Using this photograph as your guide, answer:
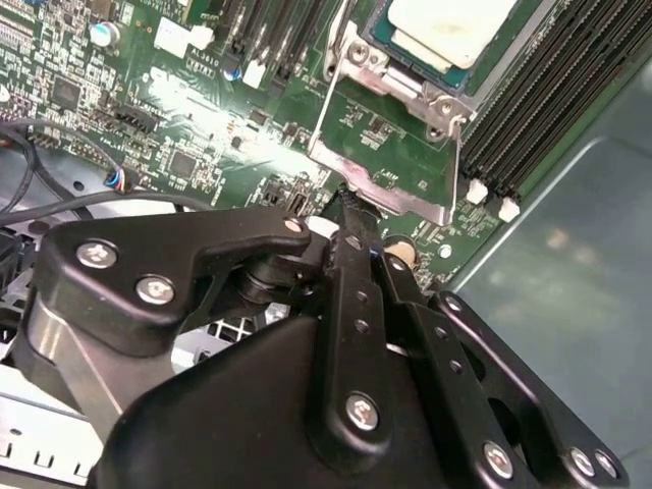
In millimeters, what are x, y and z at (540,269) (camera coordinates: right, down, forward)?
(101, 13, 188)

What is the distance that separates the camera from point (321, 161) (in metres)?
0.194

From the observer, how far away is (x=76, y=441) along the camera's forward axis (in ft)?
0.611

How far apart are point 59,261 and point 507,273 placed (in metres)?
0.195

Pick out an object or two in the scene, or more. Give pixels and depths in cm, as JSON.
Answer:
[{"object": "cpu cover", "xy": [408, 87], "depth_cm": 17.6}]

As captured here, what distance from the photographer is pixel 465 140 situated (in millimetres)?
193

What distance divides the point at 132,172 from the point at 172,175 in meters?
0.020

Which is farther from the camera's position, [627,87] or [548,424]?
[627,87]

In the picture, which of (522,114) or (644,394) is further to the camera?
(644,394)

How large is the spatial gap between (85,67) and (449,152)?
0.171m

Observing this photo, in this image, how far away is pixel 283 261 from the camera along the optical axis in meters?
0.113

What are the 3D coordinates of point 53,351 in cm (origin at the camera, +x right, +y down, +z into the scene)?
(-4.8, 1.9, 7.0)

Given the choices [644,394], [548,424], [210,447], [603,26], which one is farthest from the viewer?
[644,394]

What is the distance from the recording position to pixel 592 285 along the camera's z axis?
0.179m

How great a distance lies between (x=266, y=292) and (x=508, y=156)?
0.146 metres

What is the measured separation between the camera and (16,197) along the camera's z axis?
0.198 m

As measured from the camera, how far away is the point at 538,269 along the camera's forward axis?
189mm

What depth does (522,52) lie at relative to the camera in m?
0.172
